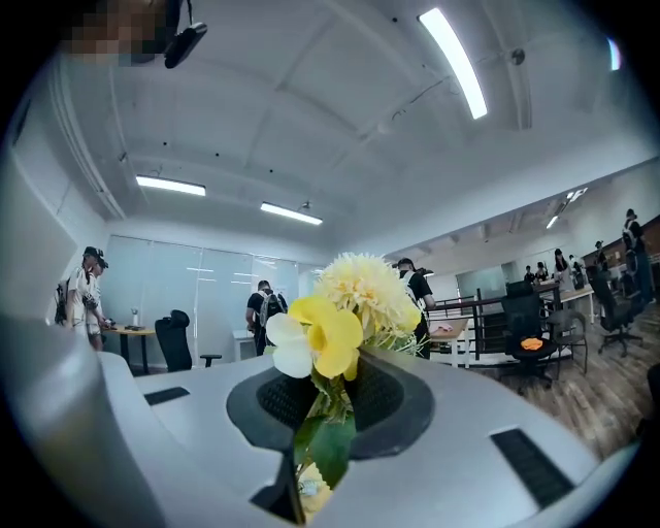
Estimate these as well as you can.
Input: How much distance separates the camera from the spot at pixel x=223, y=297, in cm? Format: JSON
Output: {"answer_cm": 294.2}
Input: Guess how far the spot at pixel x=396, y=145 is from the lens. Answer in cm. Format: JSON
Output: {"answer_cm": 256.9}
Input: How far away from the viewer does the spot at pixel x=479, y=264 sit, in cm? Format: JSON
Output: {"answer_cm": 334.1}
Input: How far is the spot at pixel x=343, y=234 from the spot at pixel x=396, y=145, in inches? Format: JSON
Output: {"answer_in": 108.5}
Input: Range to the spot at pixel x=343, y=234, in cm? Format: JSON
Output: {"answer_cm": 470.4}
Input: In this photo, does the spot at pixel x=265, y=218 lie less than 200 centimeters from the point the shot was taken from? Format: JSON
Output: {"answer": false}
